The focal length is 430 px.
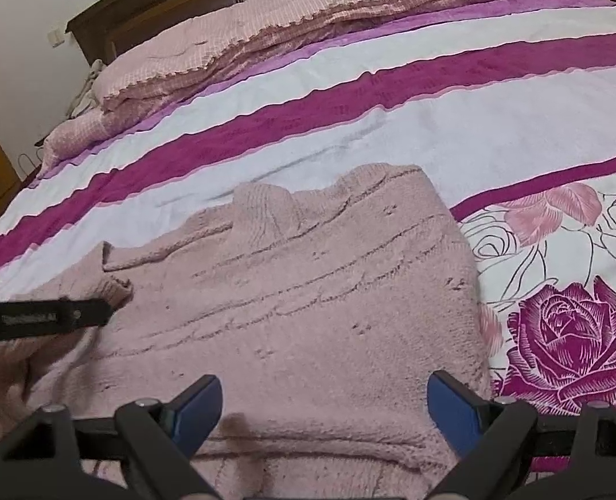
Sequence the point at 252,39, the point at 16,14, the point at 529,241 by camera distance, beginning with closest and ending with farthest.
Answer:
the point at 529,241 → the point at 252,39 → the point at 16,14

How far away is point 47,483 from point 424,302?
156mm

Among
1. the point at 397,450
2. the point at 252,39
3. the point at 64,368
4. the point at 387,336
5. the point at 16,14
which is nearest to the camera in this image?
the point at 397,450

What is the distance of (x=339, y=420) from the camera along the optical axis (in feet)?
0.480

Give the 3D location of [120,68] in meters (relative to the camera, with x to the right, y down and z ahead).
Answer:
(-0.614, -0.601, 1.213)

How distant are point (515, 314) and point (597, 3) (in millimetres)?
988

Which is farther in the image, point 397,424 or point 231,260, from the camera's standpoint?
point 231,260

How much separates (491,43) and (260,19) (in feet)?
2.181

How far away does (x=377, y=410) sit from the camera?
0.145 meters

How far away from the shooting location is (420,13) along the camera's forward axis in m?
0.912

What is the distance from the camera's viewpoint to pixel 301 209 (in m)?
0.292

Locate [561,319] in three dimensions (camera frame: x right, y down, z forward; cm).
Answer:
(10.9, 2.8, 15.8)

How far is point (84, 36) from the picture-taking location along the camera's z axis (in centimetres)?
182.1

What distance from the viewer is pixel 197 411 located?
10.8 cm

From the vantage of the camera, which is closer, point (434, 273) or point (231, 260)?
point (434, 273)

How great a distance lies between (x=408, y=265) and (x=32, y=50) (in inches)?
103.24

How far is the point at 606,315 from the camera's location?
0.491 ft

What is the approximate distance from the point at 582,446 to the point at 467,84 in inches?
17.29

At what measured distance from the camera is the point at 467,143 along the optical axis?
304 mm

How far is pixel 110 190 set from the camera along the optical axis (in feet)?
1.897

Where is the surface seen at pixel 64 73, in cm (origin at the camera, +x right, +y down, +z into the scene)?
(-137.1, -101.4, 197.7)

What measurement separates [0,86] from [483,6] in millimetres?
2618

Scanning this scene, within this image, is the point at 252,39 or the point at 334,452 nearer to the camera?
the point at 334,452
